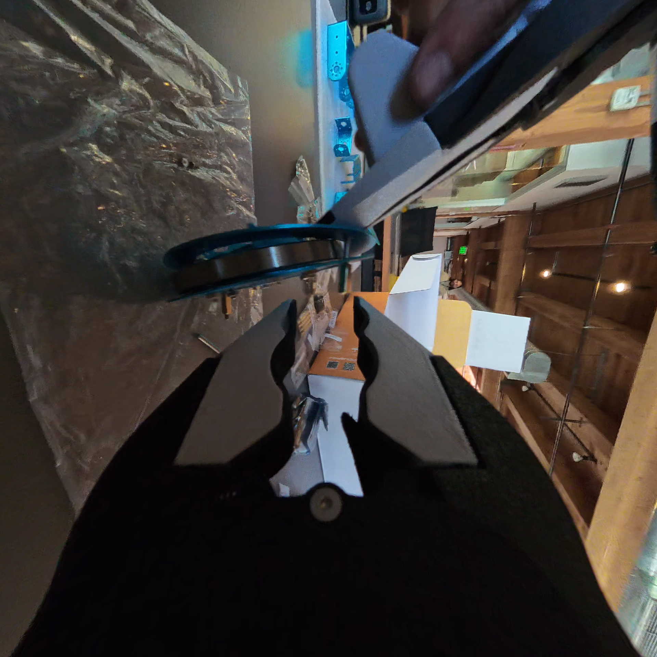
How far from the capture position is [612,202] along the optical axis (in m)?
3.769

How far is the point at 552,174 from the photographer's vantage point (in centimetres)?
343.1

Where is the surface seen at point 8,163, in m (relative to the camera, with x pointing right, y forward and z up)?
(-0.114, 0.098, 0.059)

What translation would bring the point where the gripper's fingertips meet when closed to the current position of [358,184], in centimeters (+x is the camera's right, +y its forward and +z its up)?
(1.4, -3.3, 4.7)

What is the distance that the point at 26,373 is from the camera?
4.21 inches

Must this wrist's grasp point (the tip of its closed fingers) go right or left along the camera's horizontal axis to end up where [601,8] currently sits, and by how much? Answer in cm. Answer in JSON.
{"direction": "right", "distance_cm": 7.4}

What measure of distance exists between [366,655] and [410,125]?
0.148 m

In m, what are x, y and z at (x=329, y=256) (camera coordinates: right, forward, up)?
(0.001, 0.126, 0.033)

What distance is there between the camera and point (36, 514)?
0.371 ft

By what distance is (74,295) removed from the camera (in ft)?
0.394

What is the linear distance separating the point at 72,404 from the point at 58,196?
0.088 m

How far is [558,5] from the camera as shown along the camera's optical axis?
77 mm

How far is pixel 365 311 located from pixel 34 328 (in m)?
0.132

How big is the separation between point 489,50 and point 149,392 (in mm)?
217

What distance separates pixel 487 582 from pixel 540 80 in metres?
0.138

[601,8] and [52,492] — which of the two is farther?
[52,492]

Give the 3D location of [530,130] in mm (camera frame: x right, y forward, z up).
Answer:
(1480, 2022, 1449)

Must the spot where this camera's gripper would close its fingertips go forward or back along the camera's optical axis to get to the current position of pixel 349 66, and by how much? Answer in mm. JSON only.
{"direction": "back", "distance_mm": 38}

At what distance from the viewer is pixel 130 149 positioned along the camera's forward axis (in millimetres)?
139

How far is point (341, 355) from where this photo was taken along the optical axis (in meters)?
0.409

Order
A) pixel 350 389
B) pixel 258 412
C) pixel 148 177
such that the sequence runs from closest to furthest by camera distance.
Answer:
pixel 258 412 < pixel 148 177 < pixel 350 389

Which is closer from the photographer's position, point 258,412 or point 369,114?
point 258,412

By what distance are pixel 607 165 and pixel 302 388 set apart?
14.781ft

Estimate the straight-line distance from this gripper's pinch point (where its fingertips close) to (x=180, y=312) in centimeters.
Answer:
9.6

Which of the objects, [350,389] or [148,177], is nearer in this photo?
[148,177]

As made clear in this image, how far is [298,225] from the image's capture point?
0.110 m

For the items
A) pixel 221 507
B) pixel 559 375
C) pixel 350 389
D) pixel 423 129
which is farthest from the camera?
pixel 559 375
